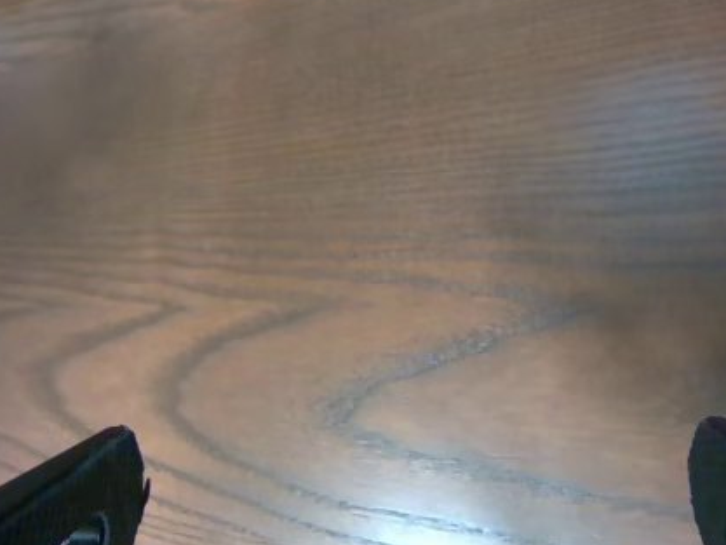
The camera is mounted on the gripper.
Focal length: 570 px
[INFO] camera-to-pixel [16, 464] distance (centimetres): 32.5
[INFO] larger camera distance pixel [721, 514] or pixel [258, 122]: pixel [258, 122]
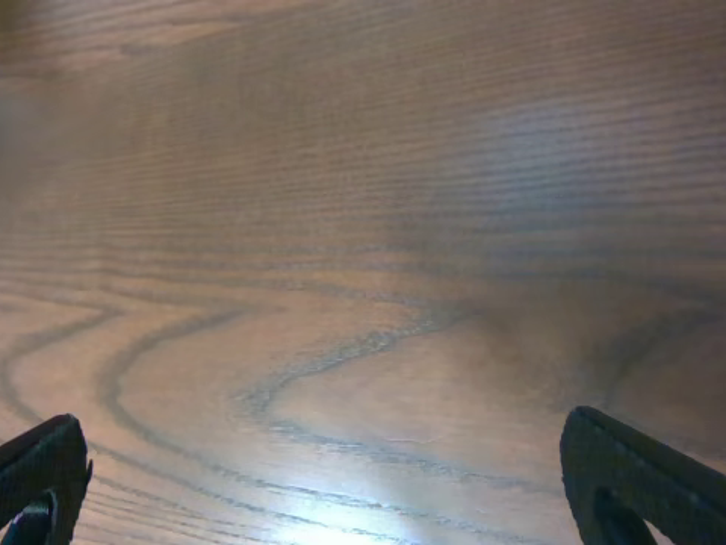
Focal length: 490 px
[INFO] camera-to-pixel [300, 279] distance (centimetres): 23.8
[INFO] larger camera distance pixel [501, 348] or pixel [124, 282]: pixel [124, 282]
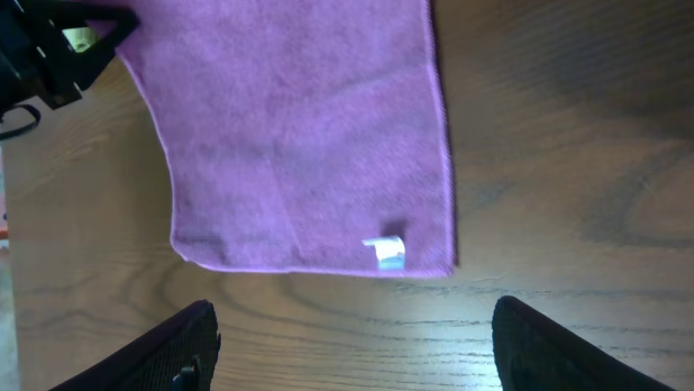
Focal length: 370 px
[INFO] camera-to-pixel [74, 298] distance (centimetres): 58.1
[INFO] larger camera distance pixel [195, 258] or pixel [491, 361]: pixel [195, 258]
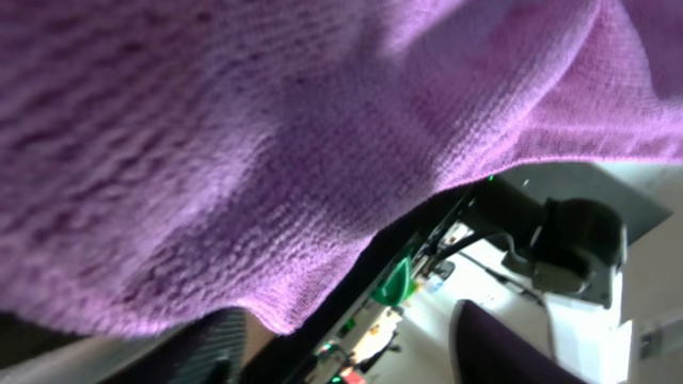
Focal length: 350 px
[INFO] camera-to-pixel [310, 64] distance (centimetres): 6.5
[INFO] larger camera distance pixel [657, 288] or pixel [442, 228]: pixel [657, 288]
